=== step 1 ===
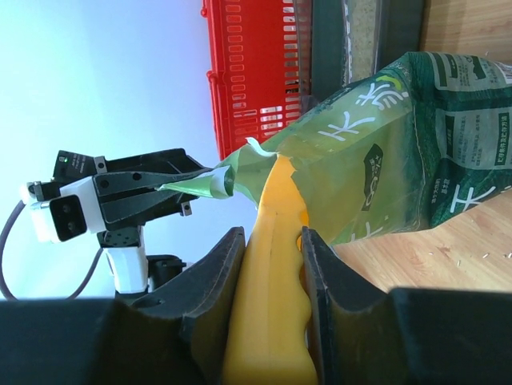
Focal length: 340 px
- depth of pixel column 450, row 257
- Approx. 38.7 cm
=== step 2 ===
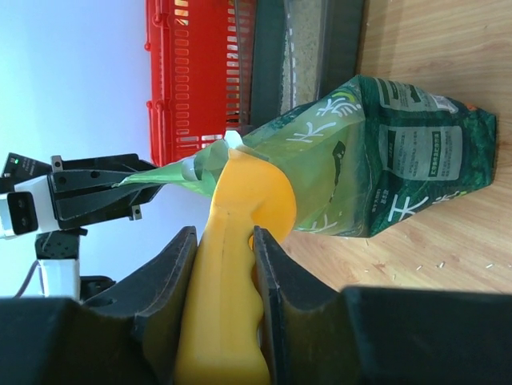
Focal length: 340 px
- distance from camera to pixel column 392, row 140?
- Approx. 28.0 cm
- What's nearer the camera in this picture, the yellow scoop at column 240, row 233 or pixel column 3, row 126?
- The yellow scoop at column 240, row 233
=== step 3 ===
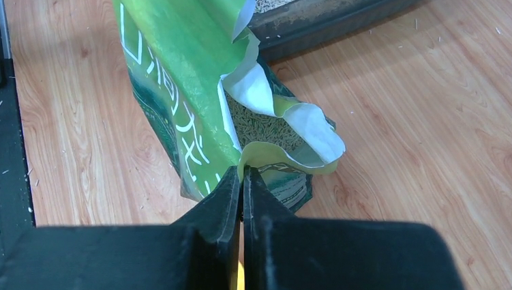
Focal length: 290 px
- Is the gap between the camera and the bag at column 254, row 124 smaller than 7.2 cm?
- No
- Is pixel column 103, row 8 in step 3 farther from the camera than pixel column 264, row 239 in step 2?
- Yes
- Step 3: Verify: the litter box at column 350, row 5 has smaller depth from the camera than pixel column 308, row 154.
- No
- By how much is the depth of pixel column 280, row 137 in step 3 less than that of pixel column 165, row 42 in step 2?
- 42.3 cm
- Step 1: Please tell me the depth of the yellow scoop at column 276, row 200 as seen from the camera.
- Approx. 15.2 cm
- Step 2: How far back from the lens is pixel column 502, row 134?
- Approx. 30.5 cm
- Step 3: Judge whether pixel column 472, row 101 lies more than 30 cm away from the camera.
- Yes
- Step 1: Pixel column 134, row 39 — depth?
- Approx. 85.2 cm
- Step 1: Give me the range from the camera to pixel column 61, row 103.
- Approx. 87.9 cm
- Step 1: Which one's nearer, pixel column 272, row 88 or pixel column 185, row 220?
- Pixel column 272, row 88
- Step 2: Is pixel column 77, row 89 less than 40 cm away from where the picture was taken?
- No
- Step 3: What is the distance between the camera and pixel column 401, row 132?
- Approx. 35.3 cm
